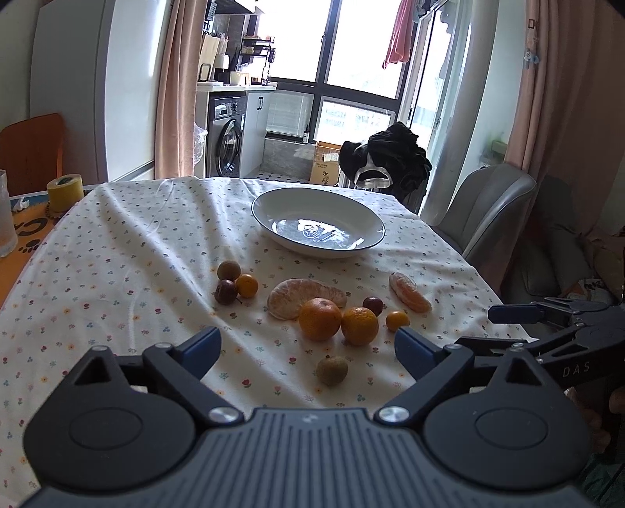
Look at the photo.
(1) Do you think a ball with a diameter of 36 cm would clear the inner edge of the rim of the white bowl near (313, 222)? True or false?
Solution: False.
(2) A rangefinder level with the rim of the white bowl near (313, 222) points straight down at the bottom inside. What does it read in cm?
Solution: 3 cm.
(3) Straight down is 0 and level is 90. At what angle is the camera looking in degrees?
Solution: 58 degrees.
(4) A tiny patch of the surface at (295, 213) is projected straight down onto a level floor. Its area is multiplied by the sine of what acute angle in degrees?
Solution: 69 degrees.
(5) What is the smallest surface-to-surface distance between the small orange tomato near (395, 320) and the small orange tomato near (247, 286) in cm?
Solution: 15 cm.
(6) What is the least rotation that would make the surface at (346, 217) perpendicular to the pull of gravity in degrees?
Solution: 33 degrees.
